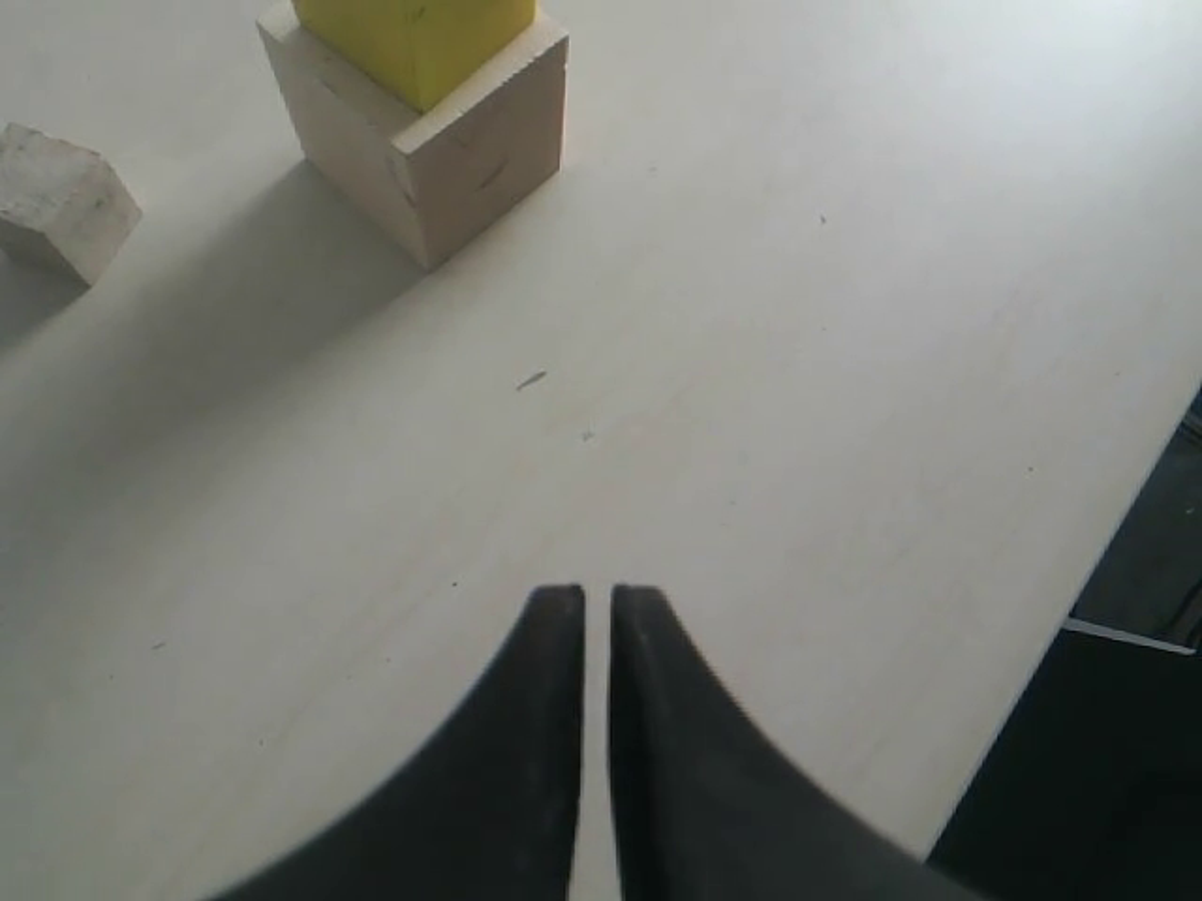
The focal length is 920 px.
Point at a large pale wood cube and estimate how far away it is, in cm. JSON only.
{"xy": [436, 177], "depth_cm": 33.6}
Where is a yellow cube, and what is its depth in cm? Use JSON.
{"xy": [419, 47], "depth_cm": 29.5}
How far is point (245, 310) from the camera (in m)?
0.374
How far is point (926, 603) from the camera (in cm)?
35.0
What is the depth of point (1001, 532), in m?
0.362
